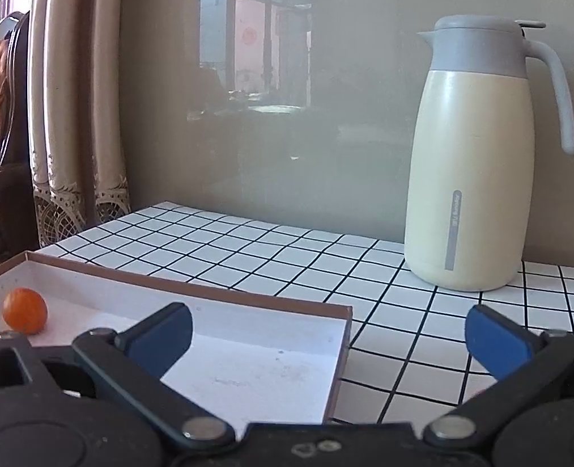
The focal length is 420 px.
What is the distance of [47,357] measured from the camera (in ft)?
0.265

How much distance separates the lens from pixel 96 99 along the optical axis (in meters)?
0.642

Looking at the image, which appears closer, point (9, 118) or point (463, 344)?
point (463, 344)

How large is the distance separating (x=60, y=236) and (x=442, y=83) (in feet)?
2.136

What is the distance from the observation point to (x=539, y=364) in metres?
0.071

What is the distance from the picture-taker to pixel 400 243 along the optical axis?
0.523 metres

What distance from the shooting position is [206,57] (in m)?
0.619

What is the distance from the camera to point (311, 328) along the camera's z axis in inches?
11.99

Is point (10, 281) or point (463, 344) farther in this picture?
point (10, 281)

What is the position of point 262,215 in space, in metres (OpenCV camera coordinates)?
(-0.038, -0.028, 0.648)

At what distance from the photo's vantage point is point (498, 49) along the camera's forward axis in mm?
324

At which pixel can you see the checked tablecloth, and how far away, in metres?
(396, 276), 0.436 metres

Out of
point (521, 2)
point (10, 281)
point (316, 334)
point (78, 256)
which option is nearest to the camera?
point (316, 334)

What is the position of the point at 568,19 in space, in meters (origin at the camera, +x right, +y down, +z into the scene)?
(0.324, -0.247, 0.364)

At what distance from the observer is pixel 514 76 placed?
0.331 meters

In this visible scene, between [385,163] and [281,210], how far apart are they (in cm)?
17.5

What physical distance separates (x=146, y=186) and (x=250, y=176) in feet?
0.779

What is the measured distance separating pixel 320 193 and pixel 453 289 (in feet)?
0.826
